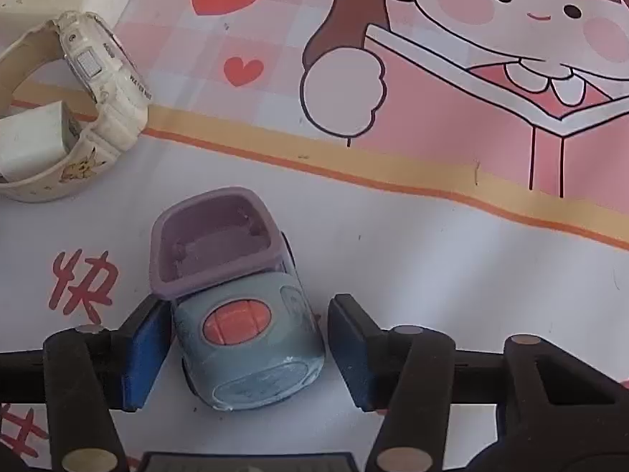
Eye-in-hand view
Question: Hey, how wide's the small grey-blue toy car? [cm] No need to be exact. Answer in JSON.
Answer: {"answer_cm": 3}

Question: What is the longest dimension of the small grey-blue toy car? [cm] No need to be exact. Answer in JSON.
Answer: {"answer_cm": 6}

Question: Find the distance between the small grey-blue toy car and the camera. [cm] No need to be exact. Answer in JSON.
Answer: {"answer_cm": 12}

